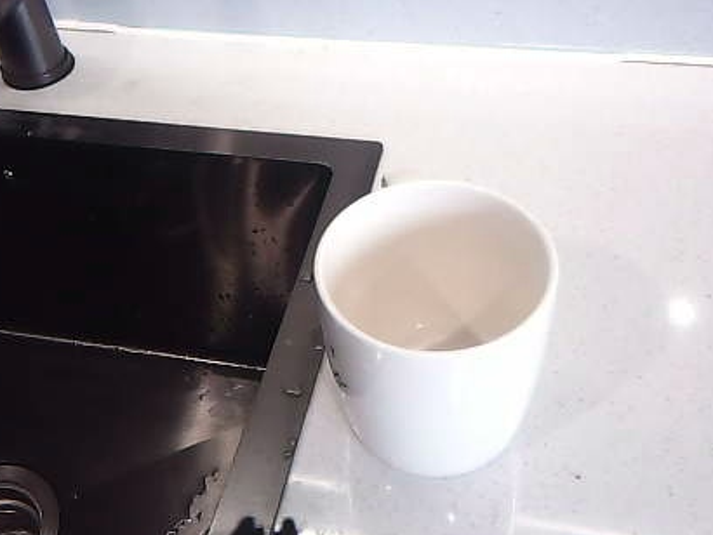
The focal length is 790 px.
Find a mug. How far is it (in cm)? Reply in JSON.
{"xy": [433, 273], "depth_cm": 33.4}
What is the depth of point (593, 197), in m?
0.426
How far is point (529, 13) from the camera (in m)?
0.498
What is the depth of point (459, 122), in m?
0.477
